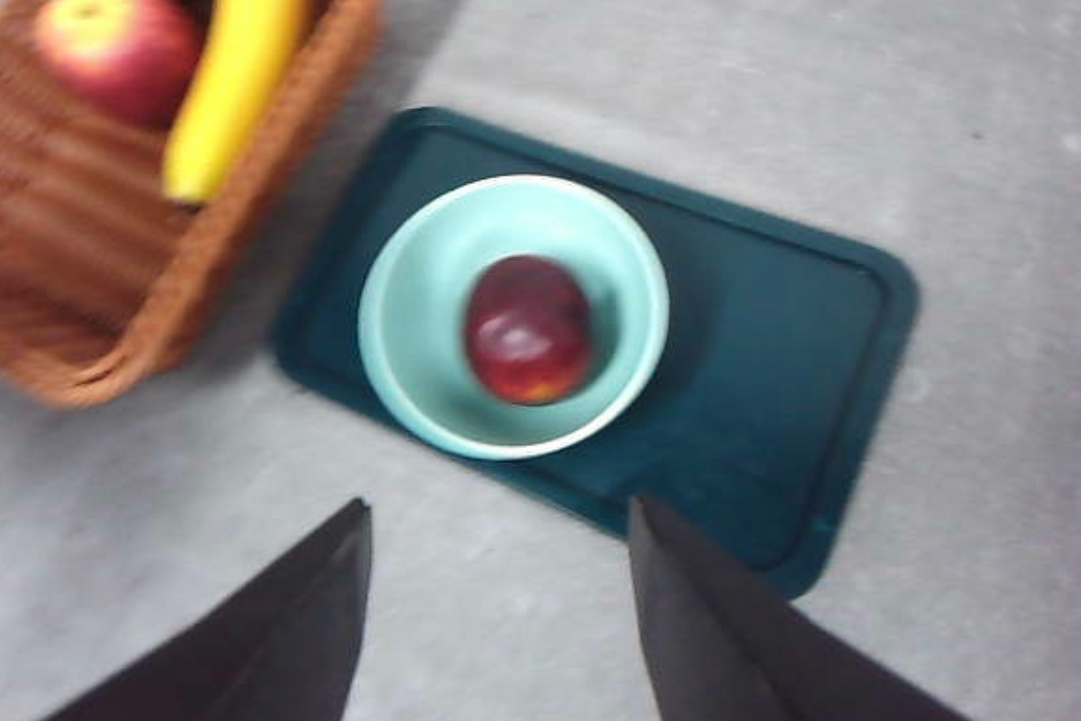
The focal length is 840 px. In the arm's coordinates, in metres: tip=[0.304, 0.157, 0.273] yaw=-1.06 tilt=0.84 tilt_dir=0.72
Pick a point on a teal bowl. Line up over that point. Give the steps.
Teal bowl: pixel (426, 272)
Spot straight below the gripper: (635, 655)
Error right in the image ≈ -0.077 m
Error up in the image ≈ 0.155 m
Image right, in the arm's axes = (cos(yaw), sin(yaw)) = (cos(-1.06), sin(-1.06)) = (0.489, -0.872)
Image up, in the arm's axes = (-sin(yaw), cos(yaw)) = (0.872, 0.489)
Move = error right × image right + error up × image up = -0.077 × (0.489, -0.872) + 0.155 × (0.872, 0.489) = (0.098, 0.143) m
Target = tip + move = (0.304, 0.157) + (0.098, 0.143) = (0.402, 0.300) m
Distance to move = √(0.098² + 0.143²) = 0.173 m
Lined up to begin with (within 0.02 m)? 0.173 ≥ 0.02, so no
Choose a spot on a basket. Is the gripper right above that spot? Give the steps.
Basket: pixel (38, 248)
Spot straight below the gripper: (635, 655)
Error right in the image ≈ -0.296 m
Error up in the image ≈ 0.200 m
Image right, in the arm's axes = (cos(yaw), sin(yaw)) = (cos(-1.06), sin(-1.06)) = (0.489, -0.872)
Image up, in the arm's axes = (-sin(yaw), cos(yaw)) = (0.872, 0.489)
Move = error right × image right + error up × image up = -0.296 × (0.489, -0.872) + 0.200 × (0.872, 0.489) = (0.030, 0.356) m
Target = tip + move = (0.304, 0.157) + (0.030, 0.356) = (0.334, 0.513) m
Distance to move = √(0.030² + 0.356²) = 0.357 m
Lined up (within 0.02 m)? 0.357 ≥ 0.02, so no
